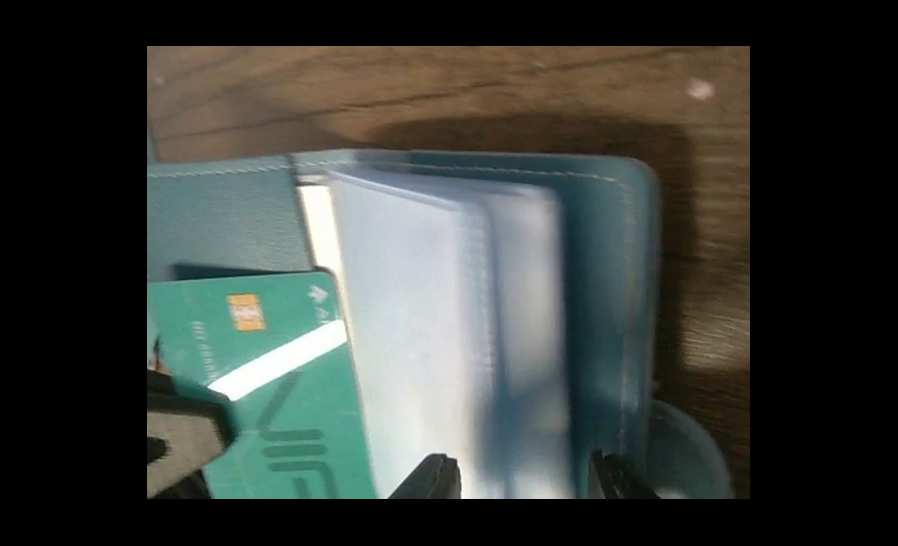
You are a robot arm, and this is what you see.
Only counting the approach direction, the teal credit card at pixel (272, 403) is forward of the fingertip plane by 0.055 meters.
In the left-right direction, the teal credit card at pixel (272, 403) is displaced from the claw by 0.074 meters to the left.
